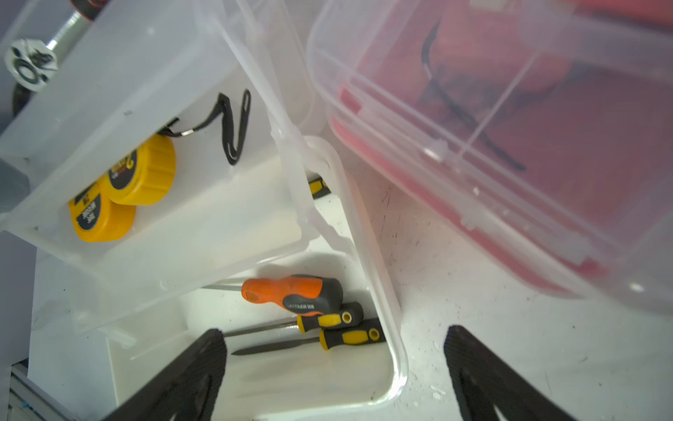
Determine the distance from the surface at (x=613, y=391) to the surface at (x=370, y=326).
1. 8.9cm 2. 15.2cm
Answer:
2.
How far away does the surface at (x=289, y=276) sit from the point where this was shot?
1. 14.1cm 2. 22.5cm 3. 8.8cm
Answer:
2.
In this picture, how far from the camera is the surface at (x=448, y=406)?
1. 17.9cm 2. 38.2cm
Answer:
1.
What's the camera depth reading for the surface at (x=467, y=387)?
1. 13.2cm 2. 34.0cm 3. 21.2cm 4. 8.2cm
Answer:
4.
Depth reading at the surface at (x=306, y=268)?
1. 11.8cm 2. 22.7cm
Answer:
2.
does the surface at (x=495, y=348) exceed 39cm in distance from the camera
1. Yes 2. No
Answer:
2.
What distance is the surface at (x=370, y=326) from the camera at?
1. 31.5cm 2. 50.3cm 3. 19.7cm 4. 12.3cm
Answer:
3.
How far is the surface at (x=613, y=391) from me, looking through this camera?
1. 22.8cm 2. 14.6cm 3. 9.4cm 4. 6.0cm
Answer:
2.
